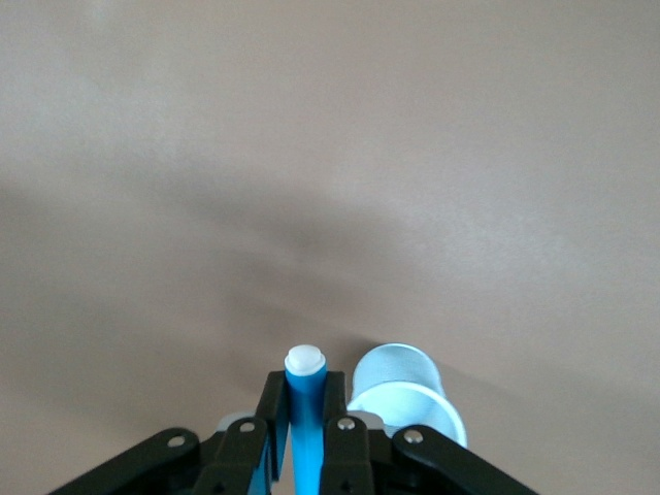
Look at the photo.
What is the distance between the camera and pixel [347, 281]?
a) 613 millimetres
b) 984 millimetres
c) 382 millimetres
c
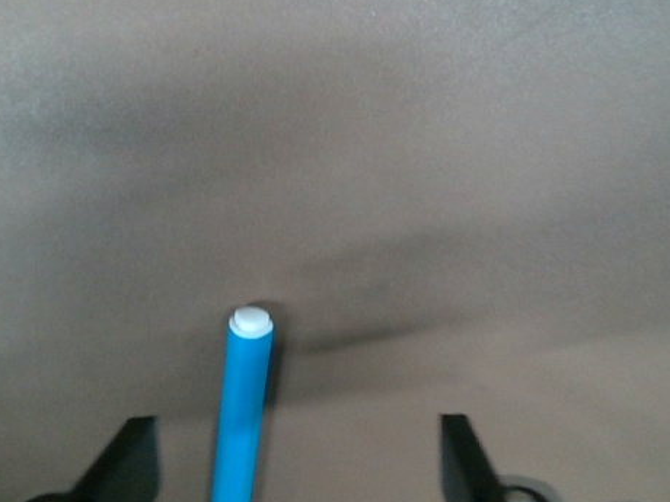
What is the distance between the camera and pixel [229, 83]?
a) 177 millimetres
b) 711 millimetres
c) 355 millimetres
a
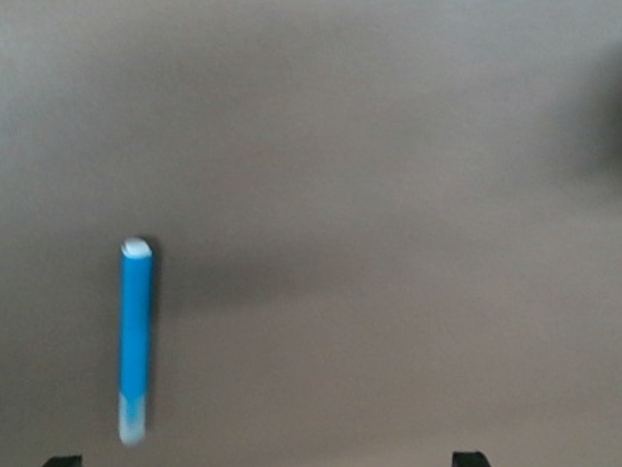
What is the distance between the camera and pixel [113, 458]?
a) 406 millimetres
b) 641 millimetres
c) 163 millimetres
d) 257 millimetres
a
